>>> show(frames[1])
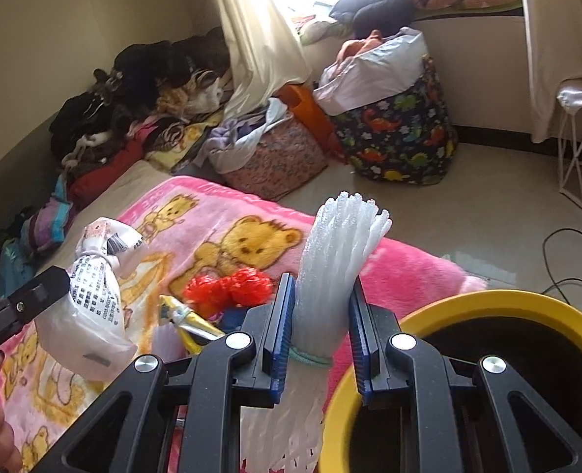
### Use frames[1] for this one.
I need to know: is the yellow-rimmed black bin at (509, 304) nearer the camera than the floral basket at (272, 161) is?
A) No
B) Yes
B

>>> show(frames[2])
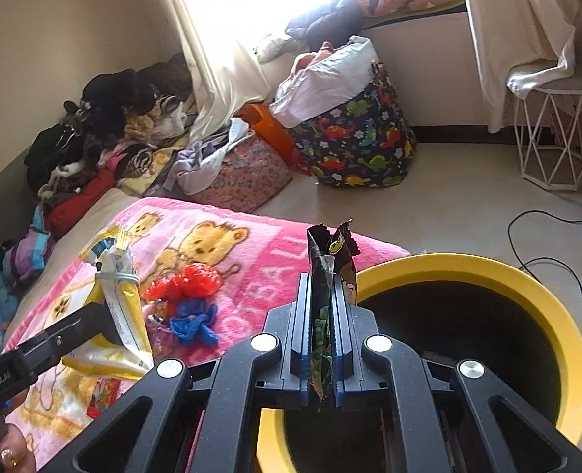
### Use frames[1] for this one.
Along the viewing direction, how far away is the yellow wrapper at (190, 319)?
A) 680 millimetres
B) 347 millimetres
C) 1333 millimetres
B

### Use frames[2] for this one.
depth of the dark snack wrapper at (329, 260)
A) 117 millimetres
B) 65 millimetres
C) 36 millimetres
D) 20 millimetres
A

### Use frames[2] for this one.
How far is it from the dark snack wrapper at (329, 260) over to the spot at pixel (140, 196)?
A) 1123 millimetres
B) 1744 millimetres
B

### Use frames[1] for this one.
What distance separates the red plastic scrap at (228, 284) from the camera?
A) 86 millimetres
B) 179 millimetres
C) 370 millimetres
C

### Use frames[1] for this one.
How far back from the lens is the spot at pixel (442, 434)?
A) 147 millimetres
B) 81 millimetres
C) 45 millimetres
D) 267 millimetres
C

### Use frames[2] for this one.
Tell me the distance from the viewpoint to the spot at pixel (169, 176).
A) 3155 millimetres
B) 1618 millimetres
B

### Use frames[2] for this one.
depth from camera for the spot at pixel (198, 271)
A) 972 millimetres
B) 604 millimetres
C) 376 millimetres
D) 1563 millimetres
C

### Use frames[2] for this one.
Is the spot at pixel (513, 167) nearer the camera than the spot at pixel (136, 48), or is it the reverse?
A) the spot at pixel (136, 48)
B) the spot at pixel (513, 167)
B

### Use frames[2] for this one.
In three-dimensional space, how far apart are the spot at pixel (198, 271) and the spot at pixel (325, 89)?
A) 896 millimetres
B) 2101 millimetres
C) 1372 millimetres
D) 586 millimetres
A

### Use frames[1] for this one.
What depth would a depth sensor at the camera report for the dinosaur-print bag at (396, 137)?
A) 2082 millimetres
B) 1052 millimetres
B

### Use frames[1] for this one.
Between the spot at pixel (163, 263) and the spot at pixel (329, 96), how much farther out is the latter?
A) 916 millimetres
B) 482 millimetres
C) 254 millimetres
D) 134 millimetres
B

